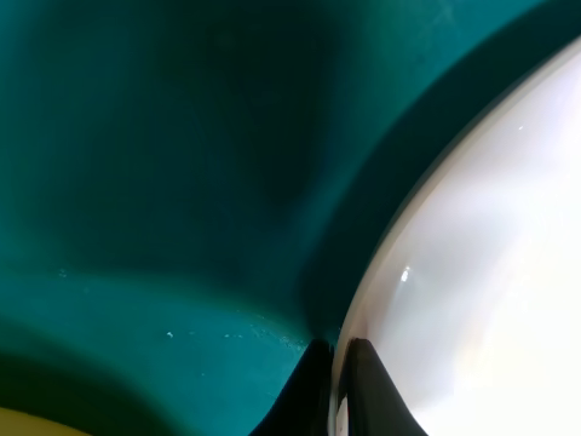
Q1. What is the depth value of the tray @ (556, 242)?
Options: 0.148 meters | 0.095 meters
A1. 0.095 meters

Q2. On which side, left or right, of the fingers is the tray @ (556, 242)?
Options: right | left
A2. right

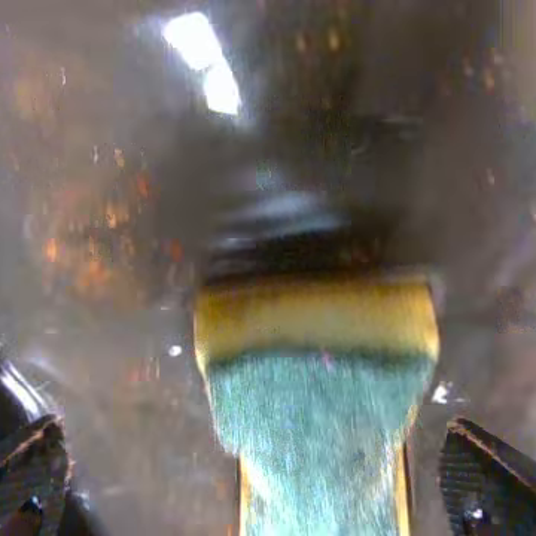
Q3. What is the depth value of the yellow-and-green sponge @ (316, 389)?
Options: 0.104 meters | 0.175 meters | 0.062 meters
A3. 0.104 meters

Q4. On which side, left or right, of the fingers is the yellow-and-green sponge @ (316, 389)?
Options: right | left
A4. right

